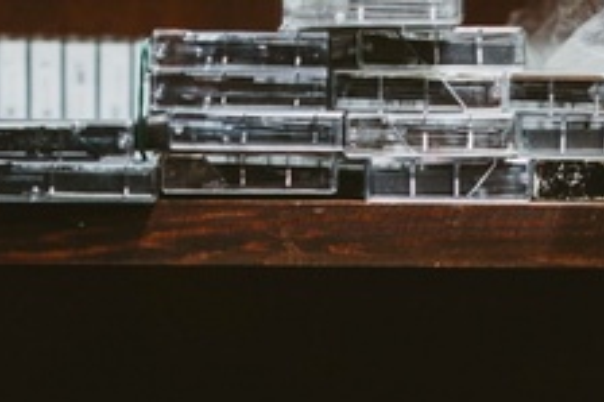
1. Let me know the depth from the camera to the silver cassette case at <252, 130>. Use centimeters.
Looks like 108.0 centimeters.
